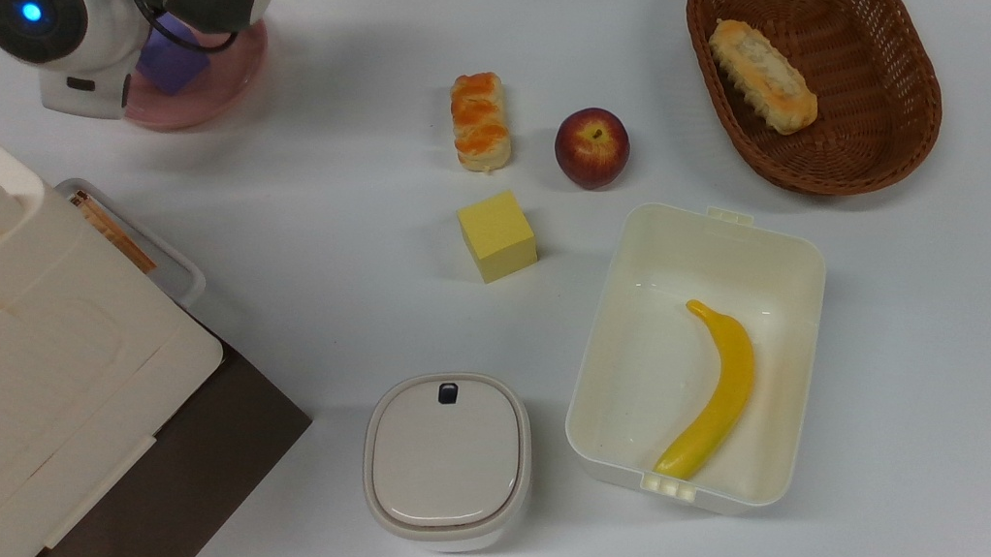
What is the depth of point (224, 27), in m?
0.694
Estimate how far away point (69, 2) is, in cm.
60.8
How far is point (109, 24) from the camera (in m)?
0.644
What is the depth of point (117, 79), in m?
0.755
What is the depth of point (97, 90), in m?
0.756
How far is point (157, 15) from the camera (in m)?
0.865
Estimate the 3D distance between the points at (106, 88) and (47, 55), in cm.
14.2
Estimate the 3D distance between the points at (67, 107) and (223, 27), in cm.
18.4
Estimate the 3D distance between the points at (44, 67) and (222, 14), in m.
0.130
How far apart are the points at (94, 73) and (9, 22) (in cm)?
14.5
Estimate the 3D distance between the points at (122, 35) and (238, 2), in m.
0.096
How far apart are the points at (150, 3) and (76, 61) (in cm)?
23.2
